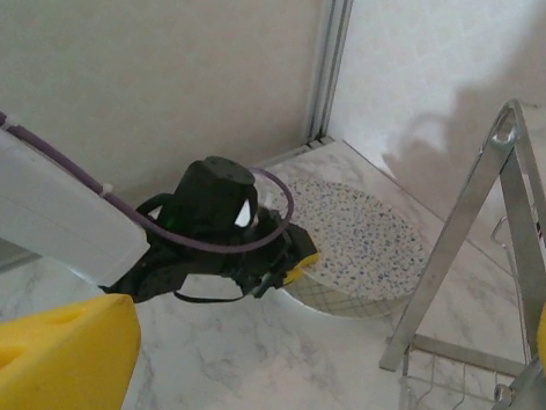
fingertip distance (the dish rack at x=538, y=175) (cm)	17.1
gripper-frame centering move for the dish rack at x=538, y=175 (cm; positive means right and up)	[10.0, -3.8]
